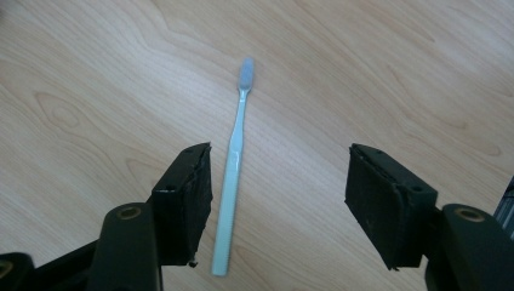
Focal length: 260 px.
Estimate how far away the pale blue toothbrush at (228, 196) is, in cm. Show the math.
Real size ≈ 19.0 cm
Edge pixels: (218, 276), (247, 57)
Size in pixels = √((247 - 218)² + (276 - 57)²) = 221 px
Depth = focal length · real size / size in pixels = 260 · 19.0 / 221 = 22.4 cm
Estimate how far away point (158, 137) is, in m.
0.228
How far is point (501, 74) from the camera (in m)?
0.274
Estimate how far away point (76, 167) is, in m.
0.217
